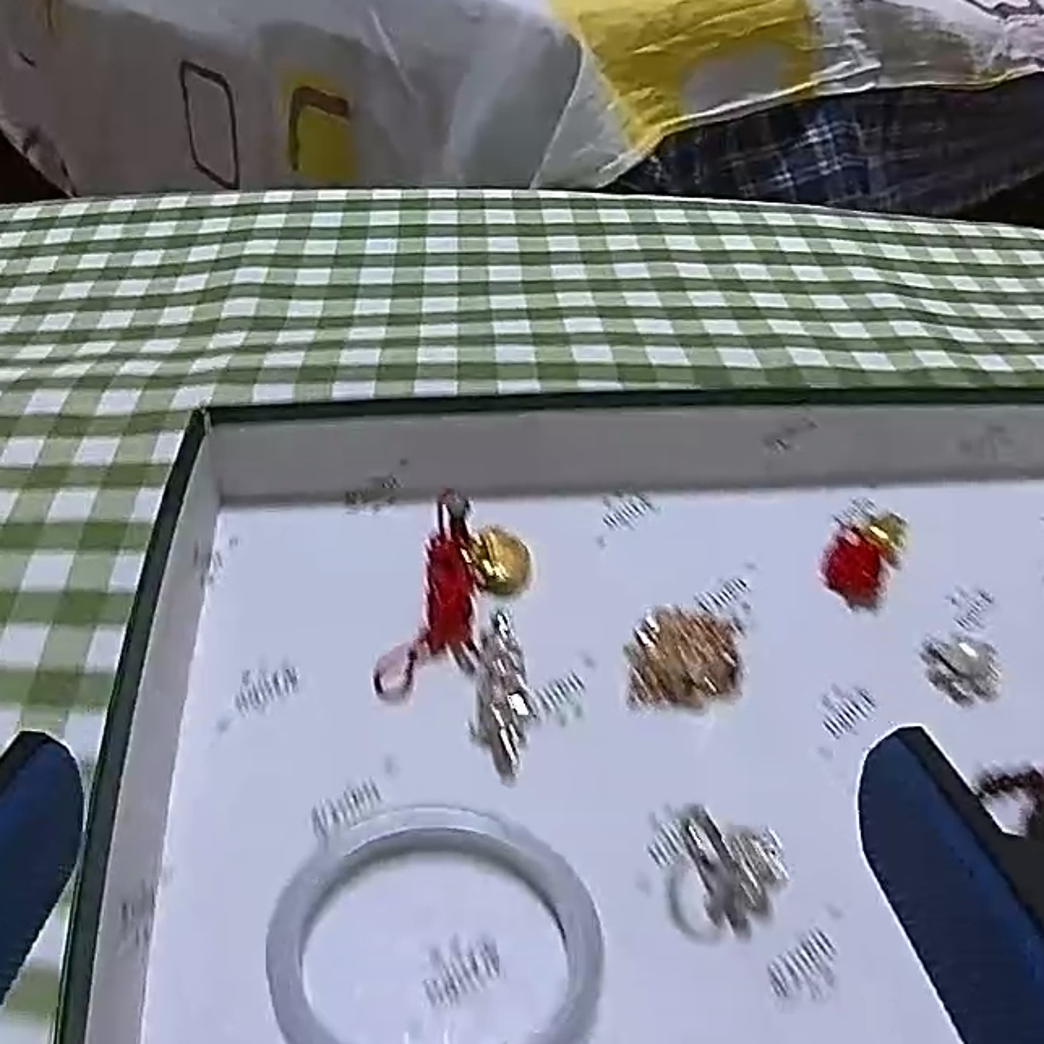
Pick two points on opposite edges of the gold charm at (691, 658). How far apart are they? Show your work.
Real size ≈ 3.0 cm
Edge pixels: (628, 658), (740, 658)
Size in the image = 740 - 628 = 112 px
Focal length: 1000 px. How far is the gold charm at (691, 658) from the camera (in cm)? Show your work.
Depth = focal length · real size / size in the image = 1000 · 3.0 / 112 = 26.8 cm
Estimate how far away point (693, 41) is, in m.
0.543
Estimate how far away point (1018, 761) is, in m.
0.226
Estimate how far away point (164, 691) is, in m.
0.232
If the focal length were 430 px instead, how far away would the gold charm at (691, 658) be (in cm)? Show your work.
Depth = focal length · real size / size in the image = 430 · 3.0 / 112 = 11.5 cm
